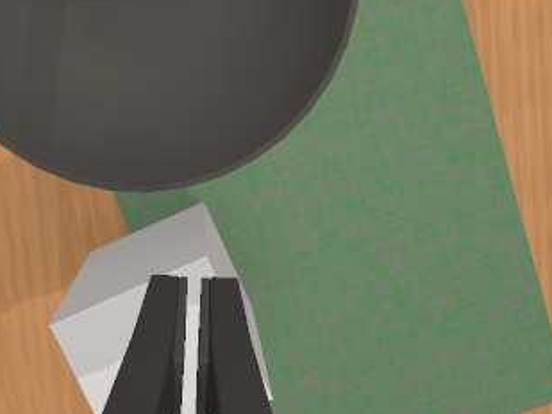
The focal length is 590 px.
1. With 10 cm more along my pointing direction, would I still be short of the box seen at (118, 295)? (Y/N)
N.
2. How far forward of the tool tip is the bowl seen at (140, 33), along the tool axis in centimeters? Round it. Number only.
19
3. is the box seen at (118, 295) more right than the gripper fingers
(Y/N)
N.
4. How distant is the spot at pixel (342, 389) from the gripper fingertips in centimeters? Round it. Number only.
23
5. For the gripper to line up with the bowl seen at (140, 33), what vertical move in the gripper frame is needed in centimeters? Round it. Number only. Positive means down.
-3
